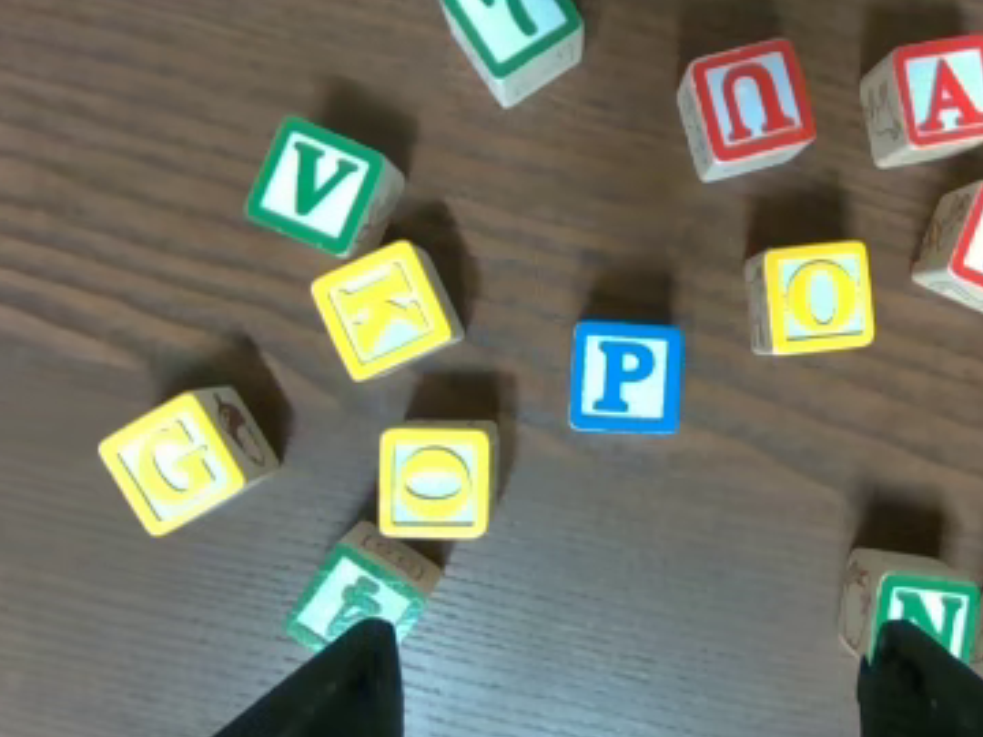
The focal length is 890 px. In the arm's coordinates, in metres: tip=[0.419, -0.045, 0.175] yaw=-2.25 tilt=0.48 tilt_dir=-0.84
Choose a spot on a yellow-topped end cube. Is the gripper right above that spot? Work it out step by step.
Yellow-topped end cube: at (435, 470)
Going straight down, the gripper lands at: (572, 474)
Error right in the image ~ -0.039 m
Error up in the image ~ 0.005 m
Image right, in the arm's axes = (cos(yaw), sin(yaw)) = (cos(-2.25), sin(-2.25)) = (-0.628, -0.778)
Image up, in the arm's axes = (-sin(yaw), cos(yaw)) = (0.778, -0.628)
Move = error right * image right + error up * image up = -0.039 * (-0.628, -0.778) + 0.005 * (0.778, -0.628) = (0.028, 0.027) m
Goal = tip + move = (0.419, -0.045) + (0.028, 0.027) = (0.447, -0.018) m
Distance to move = sqrt(0.028**2 + 0.027**2) = 0.039 m
Lined up (within 0.02 m)? 0.039 >= 0.02, so no
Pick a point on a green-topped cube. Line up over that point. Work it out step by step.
Green-topped cube: at (514, 17)
Going straight down, the gripper lands at: (572, 474)
Error right in the image ~ -0.018 m
Error up in the image ~ 0.129 m
Image right, in the arm's axes = (cos(yaw), sin(yaw)) = (cos(-2.25), sin(-2.25)) = (-0.628, -0.778)
Image up, in the arm's axes = (-sin(yaw), cos(yaw)) = (0.778, -0.628)
Move = error right * image right + error up * image up = -0.018 * (-0.628, -0.778) + 0.129 * (0.778, -0.628) = (0.112, -0.067) m
Goal = tip + move = (0.419, -0.045) + (0.112, -0.067) = (0.531, -0.112) m
Distance to move = sqrt(0.112**2 + (-0.067)**2) = 0.131 m
Lined up to begin with (within 0.02 m)? 0.131 >= 0.02, so no
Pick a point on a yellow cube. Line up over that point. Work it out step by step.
Yellow cube: at (187, 454)
Going straight down, the gripper lands at: (572, 474)
Error right in the image ~ -0.105 m
Error up in the image ~ 0.009 m
Image right, in the arm's axes = (cos(yaw), sin(yaw)) = (cos(-2.25), sin(-2.25)) = (-0.628, -0.778)
Image up, in the arm's axes = (-sin(yaw), cos(yaw)) = (0.778, -0.628)
Move = error right * image right + error up * image up = -0.105 * (-0.628, -0.778) + 0.009 * (0.778, -0.628) = (0.073, 0.076) m
Goal = tip + move = (0.419, -0.045) + (0.073, 0.076) = (0.492, 0.031) m
Distance to move = sqrt(0.073**2 + 0.076**2) = 0.105 m
Lined up to begin with (within 0.02 m)? 0.105 >= 0.02, so no
